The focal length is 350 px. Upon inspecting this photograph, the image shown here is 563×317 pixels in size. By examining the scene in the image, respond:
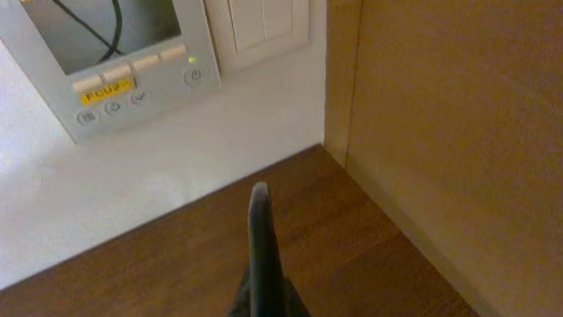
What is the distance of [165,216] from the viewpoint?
1.237 ft

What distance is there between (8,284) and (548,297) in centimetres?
45.9

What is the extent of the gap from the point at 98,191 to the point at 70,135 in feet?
0.25

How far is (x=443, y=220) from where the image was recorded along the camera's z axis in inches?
11.73

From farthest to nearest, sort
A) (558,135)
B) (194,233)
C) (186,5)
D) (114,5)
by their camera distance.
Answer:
(194,233), (186,5), (114,5), (558,135)

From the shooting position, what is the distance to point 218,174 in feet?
1.29

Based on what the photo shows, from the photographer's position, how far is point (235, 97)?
0.33 metres

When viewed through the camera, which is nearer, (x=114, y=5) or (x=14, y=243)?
(x=114, y=5)

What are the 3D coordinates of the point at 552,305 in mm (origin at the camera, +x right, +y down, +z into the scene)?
(177, 96, 230)

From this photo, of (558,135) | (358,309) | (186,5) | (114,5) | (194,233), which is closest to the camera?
(558,135)

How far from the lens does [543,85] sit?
0.18 metres

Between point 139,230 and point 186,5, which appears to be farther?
point 139,230

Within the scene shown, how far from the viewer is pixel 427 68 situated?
0.25 meters

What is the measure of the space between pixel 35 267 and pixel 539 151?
0.43 m

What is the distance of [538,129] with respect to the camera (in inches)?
7.69

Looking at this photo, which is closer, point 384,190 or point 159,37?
point 159,37

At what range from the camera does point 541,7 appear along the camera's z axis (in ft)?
0.56

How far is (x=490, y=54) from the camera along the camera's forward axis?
20.5 centimetres

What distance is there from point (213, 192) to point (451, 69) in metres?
0.27

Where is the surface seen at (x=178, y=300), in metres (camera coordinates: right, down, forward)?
(-0.095, 0.130, 0.315)

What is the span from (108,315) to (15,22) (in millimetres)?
248

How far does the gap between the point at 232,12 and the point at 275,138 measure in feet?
0.55

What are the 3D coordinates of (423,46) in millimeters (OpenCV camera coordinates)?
(99, -78, 248)
